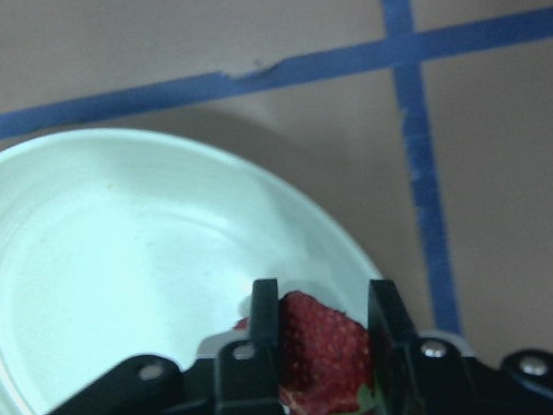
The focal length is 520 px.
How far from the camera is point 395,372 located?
0.120 meters

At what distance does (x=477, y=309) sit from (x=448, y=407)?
0.125 metres

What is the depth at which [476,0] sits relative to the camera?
0.531 feet

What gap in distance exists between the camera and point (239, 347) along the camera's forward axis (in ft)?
0.378

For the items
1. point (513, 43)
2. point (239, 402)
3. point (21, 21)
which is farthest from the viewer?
point (21, 21)

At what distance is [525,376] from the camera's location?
0.100m

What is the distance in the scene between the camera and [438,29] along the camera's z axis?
0.166 metres

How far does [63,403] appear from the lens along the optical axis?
0.099 meters

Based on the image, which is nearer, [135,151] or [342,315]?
[342,315]

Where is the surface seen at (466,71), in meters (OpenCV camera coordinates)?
(0.063, -0.045, 0.170)

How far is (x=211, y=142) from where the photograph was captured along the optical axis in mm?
191

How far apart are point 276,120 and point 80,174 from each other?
74 millimetres

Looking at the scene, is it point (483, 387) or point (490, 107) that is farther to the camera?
point (490, 107)

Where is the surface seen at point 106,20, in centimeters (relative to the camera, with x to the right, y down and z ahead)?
(-6.0, -6.6, 18.2)

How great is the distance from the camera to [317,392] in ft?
0.434

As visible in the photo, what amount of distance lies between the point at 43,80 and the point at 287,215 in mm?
103

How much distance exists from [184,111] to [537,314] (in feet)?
0.498

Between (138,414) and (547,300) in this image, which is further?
(547,300)

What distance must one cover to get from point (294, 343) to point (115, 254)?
10.0 centimetres

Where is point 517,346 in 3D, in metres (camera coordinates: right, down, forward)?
(0.093, 0.054, 0.201)

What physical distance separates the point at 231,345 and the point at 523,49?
0.131 metres

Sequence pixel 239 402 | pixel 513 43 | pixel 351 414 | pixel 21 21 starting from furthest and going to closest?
pixel 21 21 → pixel 513 43 → pixel 351 414 → pixel 239 402

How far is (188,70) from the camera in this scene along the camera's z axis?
0.602 feet
